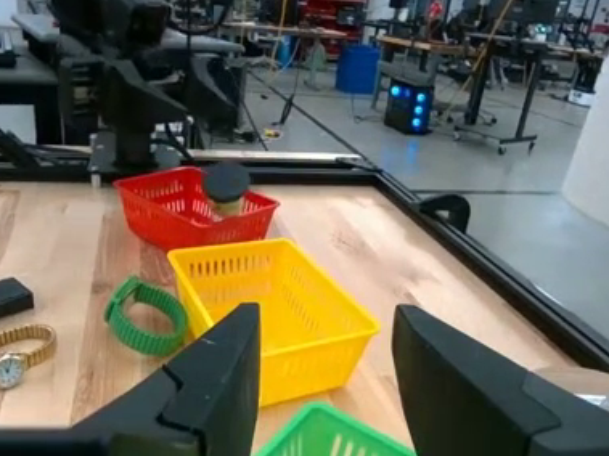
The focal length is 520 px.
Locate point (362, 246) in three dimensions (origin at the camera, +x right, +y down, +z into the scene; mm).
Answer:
(67, 22, 620)

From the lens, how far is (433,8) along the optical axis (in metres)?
4.25

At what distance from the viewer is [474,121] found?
15.577 ft

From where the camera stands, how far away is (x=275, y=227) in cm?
64.1

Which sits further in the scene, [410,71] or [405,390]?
[410,71]

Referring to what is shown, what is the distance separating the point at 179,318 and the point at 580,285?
2456mm

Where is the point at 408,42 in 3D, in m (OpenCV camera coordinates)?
(0.832, -1.490, 4.259)

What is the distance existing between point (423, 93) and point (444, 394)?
4354 millimetres

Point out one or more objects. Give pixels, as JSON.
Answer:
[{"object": "red basket", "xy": [179, 207]}]

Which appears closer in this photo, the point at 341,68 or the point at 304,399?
the point at 304,399

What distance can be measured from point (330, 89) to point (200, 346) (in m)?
5.05

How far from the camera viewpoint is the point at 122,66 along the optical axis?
447mm

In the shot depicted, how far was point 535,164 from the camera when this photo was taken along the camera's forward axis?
4.27 m

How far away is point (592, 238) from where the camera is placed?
3.00m

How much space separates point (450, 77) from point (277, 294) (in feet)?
15.57

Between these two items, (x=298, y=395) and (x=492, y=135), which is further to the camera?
(x=492, y=135)

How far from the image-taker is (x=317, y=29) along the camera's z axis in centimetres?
420.2

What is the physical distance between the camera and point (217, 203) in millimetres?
503
